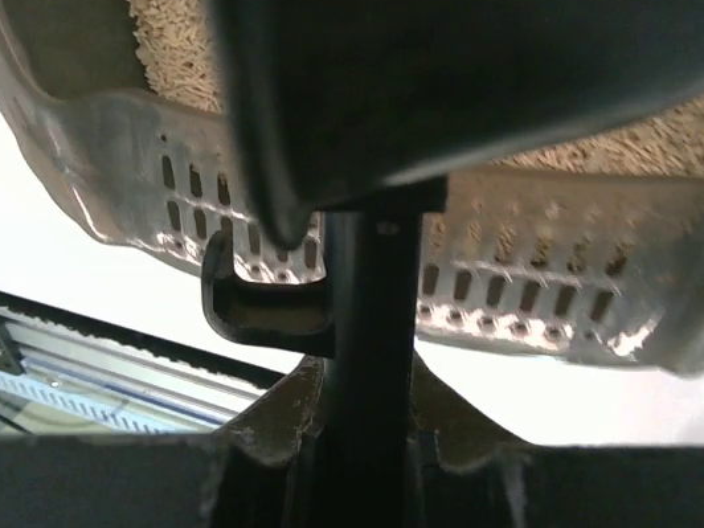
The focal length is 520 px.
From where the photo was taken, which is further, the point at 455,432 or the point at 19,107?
the point at 19,107

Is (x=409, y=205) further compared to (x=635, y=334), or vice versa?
(x=635, y=334)

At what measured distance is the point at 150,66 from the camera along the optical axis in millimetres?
204

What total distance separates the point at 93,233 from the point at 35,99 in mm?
46

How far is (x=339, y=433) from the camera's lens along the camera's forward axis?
0.08 metres

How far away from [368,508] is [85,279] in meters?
0.32

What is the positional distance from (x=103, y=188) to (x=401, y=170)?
0.478ft

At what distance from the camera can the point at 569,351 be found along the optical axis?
159mm

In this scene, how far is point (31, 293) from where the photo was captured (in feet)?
1.24

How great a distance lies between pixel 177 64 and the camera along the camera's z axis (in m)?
0.20

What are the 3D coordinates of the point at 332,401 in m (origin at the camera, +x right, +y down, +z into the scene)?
(-0.003, 0.022, 0.082)

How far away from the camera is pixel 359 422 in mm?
81

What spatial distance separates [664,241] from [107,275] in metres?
0.32

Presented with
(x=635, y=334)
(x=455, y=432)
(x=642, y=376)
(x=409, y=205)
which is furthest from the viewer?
(x=642, y=376)

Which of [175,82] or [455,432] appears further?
[175,82]

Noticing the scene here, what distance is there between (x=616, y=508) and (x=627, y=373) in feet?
0.83

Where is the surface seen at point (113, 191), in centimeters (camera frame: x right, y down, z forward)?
(-7.9, -2.4, 17.4)

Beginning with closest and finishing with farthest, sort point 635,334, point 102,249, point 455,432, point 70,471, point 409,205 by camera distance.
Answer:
point 70,471 → point 409,205 → point 455,432 → point 635,334 → point 102,249

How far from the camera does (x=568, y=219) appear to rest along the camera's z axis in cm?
13.7

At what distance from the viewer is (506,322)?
0.16 metres

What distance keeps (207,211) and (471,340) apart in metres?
0.10

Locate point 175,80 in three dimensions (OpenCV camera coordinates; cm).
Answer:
(-6.8, -7.1, 20.2)

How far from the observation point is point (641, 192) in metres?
0.13
